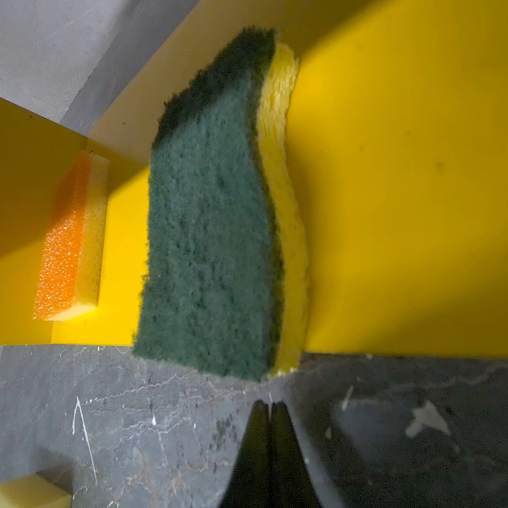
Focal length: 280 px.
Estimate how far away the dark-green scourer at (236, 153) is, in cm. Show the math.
True size ≈ 11.3 cm
Edges: (216, 374), (248, 27)
Apparent size = √((248 - 216)² + (374 - 27)²) = 348 px
Depth = focal length · true size / apparent size = 280 · 11.3 / 348 = 9.1 cm
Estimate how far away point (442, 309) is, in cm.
7.0
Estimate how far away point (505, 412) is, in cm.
6.7
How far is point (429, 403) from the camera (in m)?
0.077
